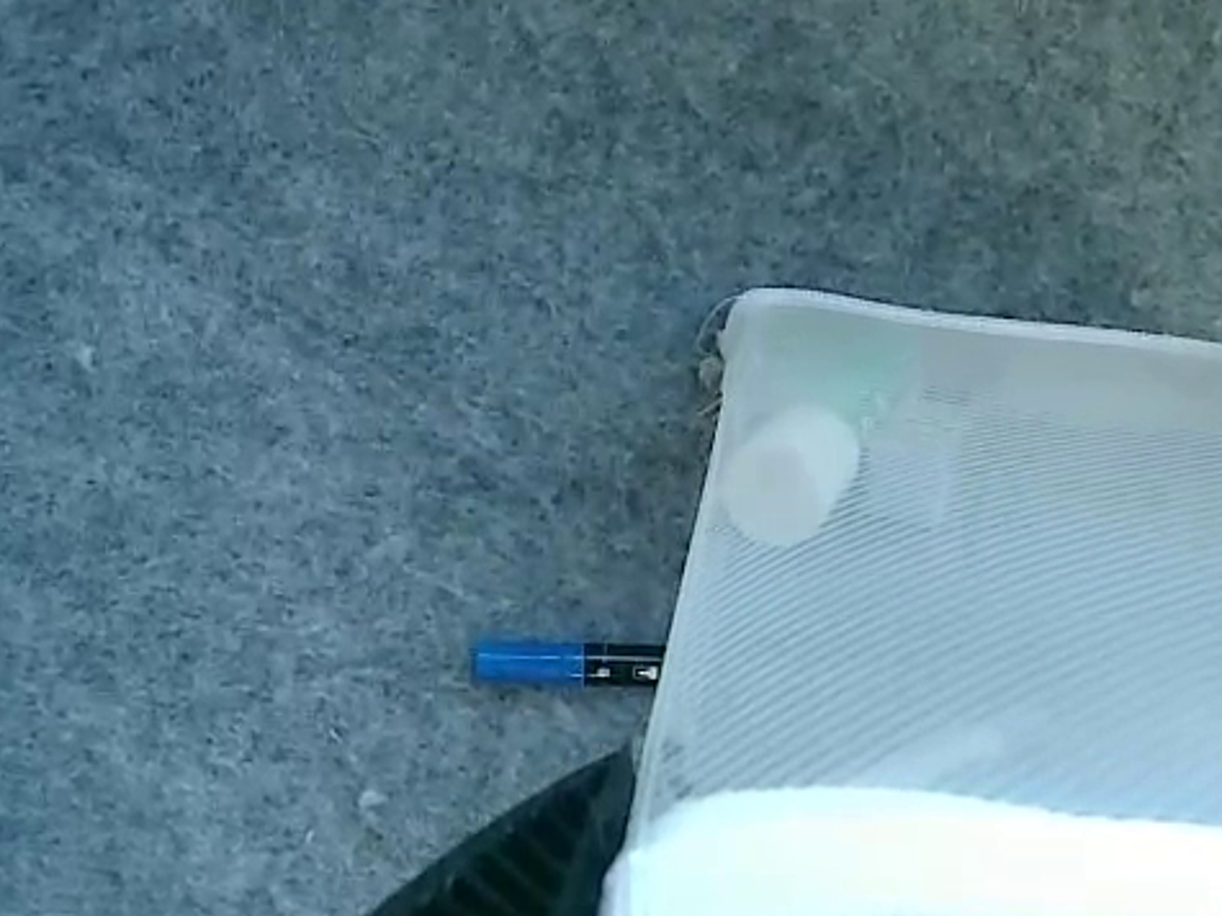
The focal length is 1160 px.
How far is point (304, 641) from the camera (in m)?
0.26
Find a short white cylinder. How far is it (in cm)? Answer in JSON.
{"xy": [791, 477], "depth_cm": 25.4}
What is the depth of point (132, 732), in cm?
25.7
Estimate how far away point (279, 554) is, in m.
0.26
